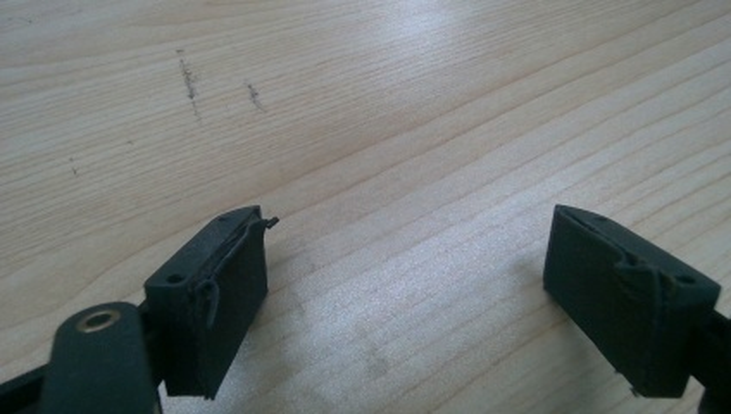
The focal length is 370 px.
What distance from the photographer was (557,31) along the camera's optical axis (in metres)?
0.15

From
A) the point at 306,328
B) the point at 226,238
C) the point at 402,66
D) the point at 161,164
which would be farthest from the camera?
the point at 402,66

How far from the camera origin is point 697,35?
15.0cm

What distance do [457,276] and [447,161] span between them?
3.9 cm

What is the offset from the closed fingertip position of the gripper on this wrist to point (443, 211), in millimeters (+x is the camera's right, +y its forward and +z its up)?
(13, 1, 5)

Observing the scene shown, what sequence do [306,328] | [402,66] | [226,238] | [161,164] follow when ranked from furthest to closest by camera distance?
[402,66], [161,164], [306,328], [226,238]

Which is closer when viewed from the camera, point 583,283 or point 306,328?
point 583,283

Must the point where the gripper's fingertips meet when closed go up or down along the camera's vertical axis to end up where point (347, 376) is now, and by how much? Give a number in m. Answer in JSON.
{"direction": "down", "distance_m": 0.035}

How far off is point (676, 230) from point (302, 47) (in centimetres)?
14.2

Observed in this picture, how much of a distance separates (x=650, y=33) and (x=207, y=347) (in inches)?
7.60

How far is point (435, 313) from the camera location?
99 millimetres

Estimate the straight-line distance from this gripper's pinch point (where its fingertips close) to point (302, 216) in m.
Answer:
0.03

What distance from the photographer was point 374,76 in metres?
0.14

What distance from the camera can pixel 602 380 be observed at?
0.09 meters

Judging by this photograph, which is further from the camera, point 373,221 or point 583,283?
point 373,221

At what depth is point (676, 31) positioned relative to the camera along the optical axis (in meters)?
0.15

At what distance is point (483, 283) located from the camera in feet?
0.34

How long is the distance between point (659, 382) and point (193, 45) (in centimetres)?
17.4

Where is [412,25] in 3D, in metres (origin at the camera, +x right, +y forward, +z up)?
(0.020, 0.154, 0.075)

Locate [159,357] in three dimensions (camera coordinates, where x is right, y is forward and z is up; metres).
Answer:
(-0.034, 0.062, -0.025)

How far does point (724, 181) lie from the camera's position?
118 millimetres

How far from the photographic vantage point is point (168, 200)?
11.6 centimetres

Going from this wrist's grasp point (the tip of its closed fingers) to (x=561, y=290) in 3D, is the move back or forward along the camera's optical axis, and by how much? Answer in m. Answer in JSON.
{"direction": "back", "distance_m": 0.022}

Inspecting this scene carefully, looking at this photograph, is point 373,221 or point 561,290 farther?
point 373,221

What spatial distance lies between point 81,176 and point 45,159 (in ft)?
0.05

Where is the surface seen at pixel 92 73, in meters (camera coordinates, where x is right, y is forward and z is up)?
(-0.105, 0.142, 0.051)

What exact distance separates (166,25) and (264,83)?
0.06 meters
